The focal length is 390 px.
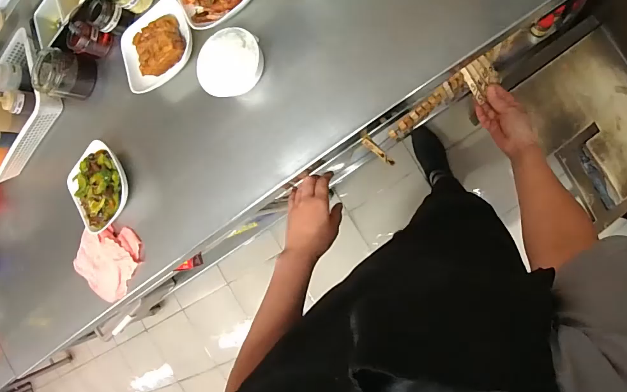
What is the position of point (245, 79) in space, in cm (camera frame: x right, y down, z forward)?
(-10.0, -16.6, 54.5)

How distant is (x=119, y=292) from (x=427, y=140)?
3.317 ft

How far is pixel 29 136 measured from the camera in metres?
0.71

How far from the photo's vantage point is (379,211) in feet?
4.42

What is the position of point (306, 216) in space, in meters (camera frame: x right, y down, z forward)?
(-0.010, 0.029, 0.555)

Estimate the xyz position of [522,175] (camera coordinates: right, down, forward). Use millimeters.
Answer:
(291, -24, 492)

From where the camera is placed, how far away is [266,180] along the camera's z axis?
0.60m

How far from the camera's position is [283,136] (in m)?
0.59

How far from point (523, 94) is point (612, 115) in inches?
9.48

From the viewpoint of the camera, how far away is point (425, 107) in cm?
59.3

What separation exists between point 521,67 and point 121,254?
953 mm

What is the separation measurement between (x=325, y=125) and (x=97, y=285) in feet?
1.87

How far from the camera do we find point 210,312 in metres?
1.56

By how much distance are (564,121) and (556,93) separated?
0.240ft

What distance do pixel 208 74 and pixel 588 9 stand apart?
3.153ft

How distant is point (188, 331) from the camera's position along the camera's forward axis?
1599 mm

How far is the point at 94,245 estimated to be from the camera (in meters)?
0.70

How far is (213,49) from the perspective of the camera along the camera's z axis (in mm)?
543
